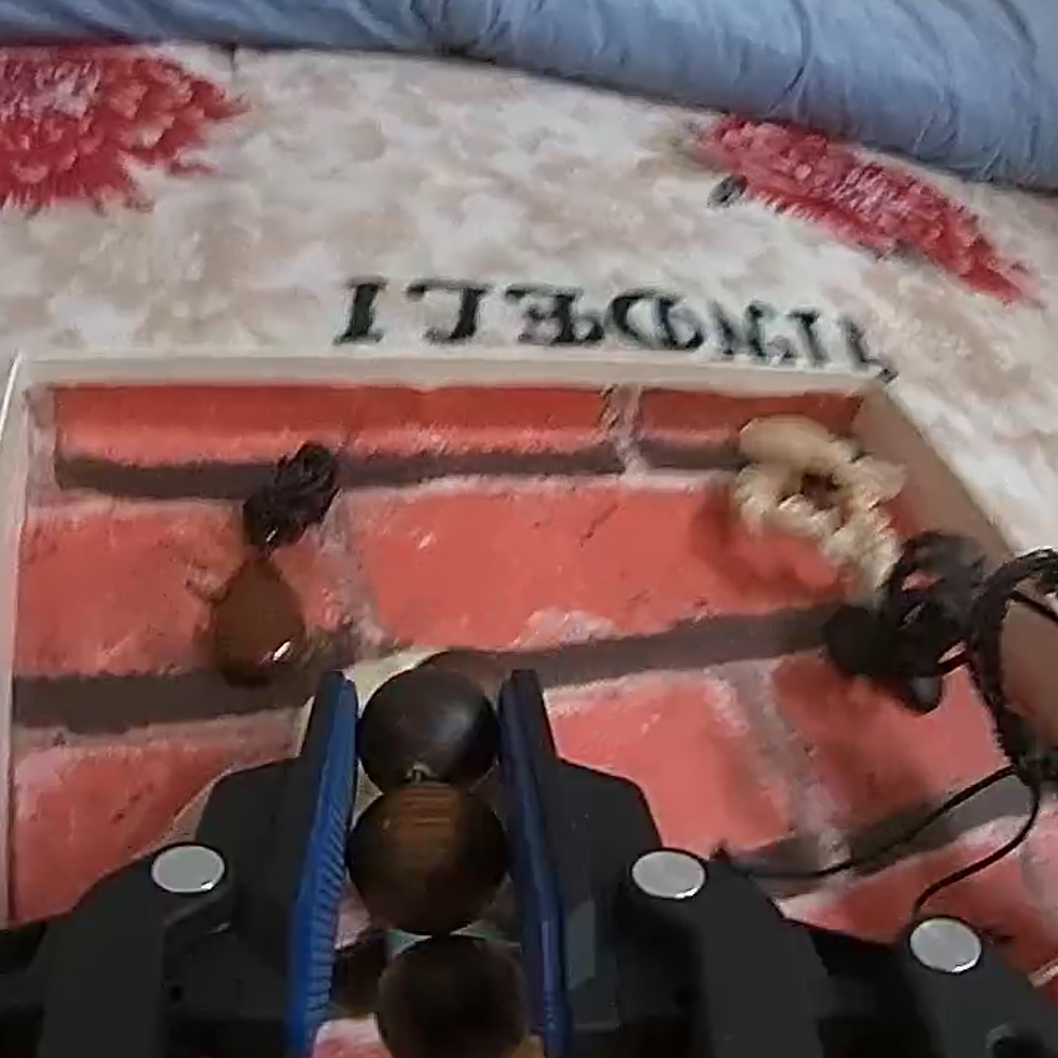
What's the brown drop pendant at x=257, y=618's width?
2.6 centimetres

Depth of the brown drop pendant at x=257, y=618 from the viewer?
(A) 50.3 centimetres (B) 23.6 centimetres (C) 34.5 centimetres (D) 16.2 centimetres
(B) 23.6 centimetres

